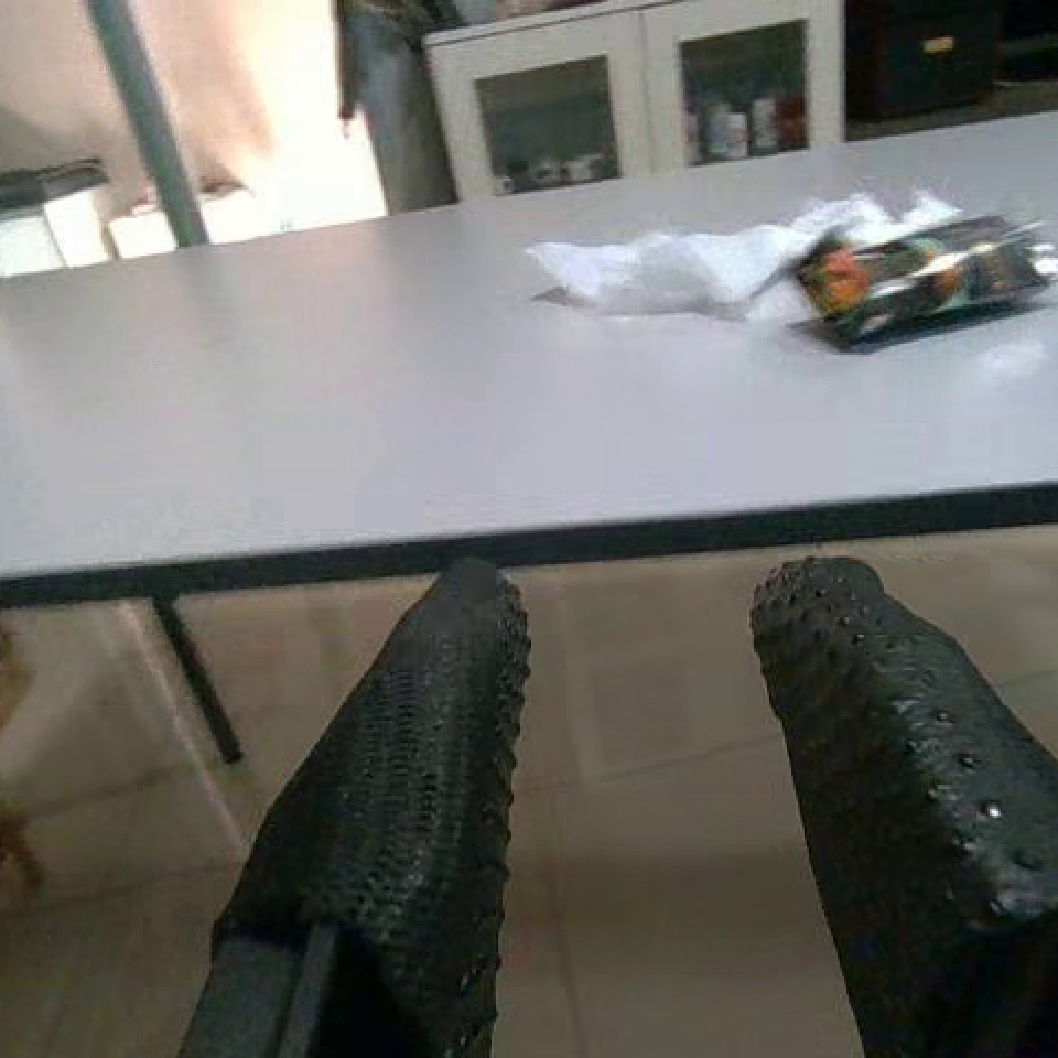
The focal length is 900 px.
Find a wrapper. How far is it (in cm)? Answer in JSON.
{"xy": [931, 276], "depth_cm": 35.3}
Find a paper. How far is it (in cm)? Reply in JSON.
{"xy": [688, 267], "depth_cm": 42.3}
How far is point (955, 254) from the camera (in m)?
0.36
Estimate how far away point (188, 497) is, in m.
0.35
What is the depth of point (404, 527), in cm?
29.9
